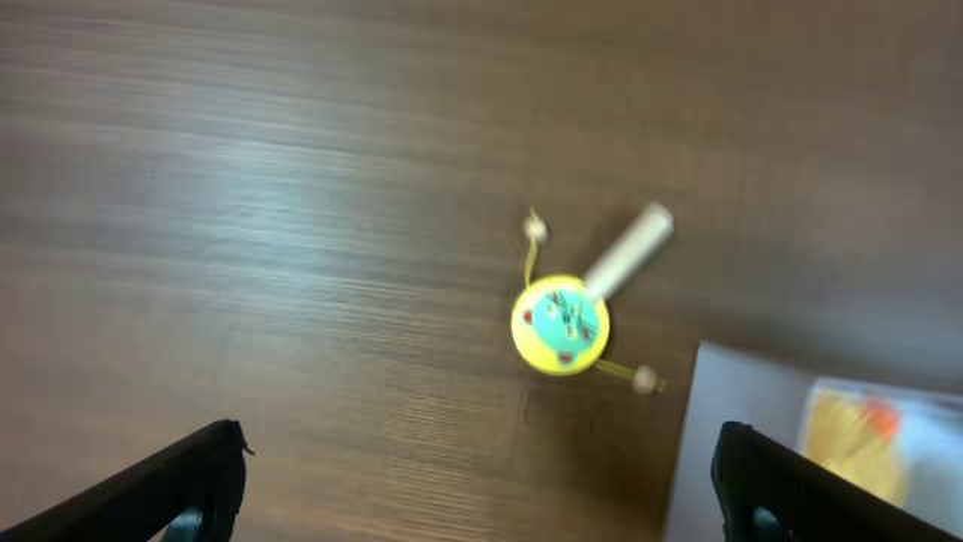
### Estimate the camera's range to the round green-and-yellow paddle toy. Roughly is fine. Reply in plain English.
The camera is 0.26 m from the round green-and-yellow paddle toy.

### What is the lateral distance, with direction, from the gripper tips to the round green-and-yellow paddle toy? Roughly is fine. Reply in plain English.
Probably 0.04 m to the right.

